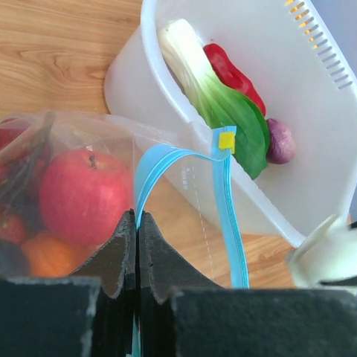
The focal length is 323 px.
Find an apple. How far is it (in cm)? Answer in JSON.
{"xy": [84, 193], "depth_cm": 22.8}
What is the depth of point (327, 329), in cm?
3.1
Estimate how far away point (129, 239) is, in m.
0.11
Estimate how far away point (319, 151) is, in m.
0.48
